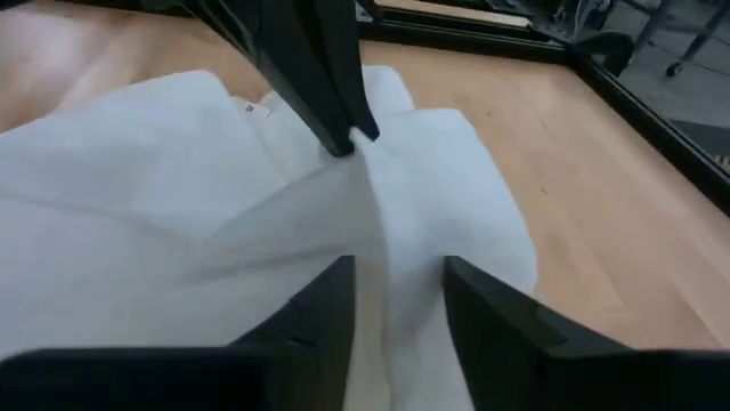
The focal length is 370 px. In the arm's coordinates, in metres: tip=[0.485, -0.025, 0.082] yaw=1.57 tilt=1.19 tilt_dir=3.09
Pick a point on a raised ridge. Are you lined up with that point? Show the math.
Raised ridge: at (370, 162)
Going straight down, the gripper lands at: (400, 269)
Offset right in the image ≈ -0.013 m
Offset up in the image ≈ 0.018 m
Image right, in the arm's axes = (cos(yaw), sin(yaw)) = (cos(1.57), sin(1.57)) = (0.001, 1.000)
Image up, in the arm's axes = (-sin(yaw), cos(yaw)) = (-1.000, 0.001)
Move = offset right × image right + offset up × image up = -0.013 × (0.001, 1.000) + 0.018 × (-1.000, 0.001) = (-0.018, -0.013) m
Target = tip + move = (0.485, -0.025) + (-0.018, -0.013) = (0.467, -0.038) m
Distance to move = √((-0.018)² + (-0.013)²) = 0.022 m
Lined up (within 0.02 m)? 0.022 ≥ 0.02, so no
